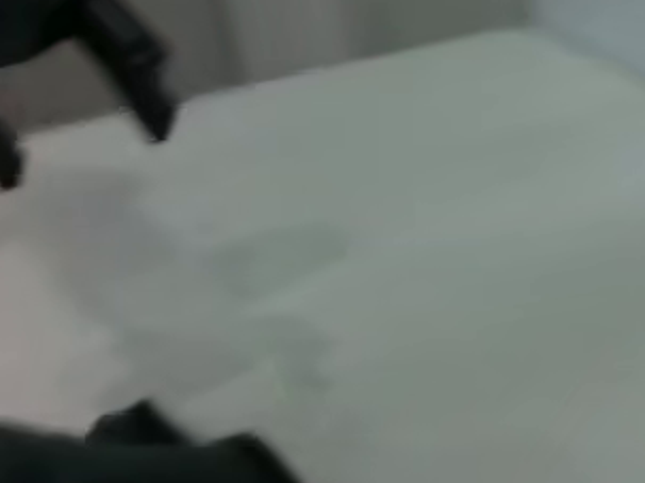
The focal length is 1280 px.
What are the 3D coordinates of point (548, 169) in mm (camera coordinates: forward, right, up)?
(713, 125, 41)

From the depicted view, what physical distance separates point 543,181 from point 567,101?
0.113 metres

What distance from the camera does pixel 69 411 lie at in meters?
0.564

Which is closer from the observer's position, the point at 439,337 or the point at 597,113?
the point at 439,337

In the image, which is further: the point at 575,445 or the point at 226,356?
the point at 226,356

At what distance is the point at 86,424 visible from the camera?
55.4cm

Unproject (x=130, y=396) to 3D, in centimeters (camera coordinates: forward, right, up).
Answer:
(56.7, -8.2, -6.7)

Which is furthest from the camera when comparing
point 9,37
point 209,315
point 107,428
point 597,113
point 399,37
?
point 399,37

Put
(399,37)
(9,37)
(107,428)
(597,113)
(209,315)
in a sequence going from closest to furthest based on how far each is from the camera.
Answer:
1. (9,37)
2. (107,428)
3. (209,315)
4. (597,113)
5. (399,37)

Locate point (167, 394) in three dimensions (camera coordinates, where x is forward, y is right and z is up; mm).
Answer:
(566, -67, -66)

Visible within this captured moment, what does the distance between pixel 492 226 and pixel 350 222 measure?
0.252 feet

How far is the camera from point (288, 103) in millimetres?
842

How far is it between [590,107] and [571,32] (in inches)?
4.23

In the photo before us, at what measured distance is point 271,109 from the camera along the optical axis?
32.85 inches

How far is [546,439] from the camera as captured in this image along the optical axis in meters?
0.501

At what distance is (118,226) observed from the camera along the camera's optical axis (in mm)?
714

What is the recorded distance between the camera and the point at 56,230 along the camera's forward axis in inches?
28.28

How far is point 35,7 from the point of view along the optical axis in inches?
17.55

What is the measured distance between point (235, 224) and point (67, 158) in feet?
0.514

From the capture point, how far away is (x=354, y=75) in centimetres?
87.0

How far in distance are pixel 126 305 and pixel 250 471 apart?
0.180 metres

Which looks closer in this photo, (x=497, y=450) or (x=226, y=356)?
(x=497, y=450)

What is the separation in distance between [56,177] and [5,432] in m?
0.293
